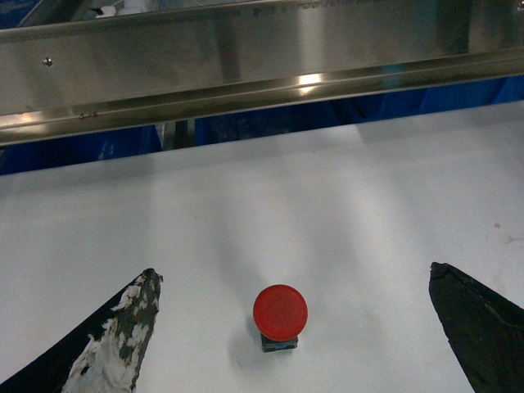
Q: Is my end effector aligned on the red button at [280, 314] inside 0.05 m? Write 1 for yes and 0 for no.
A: 0
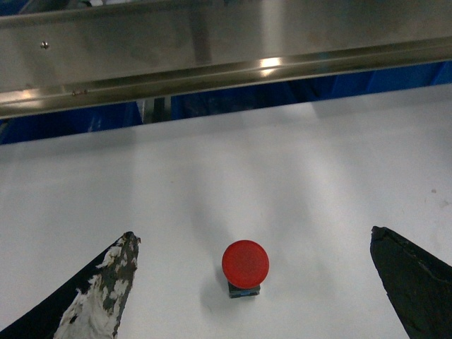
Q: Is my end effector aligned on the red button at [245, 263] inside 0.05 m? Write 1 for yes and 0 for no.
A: 0
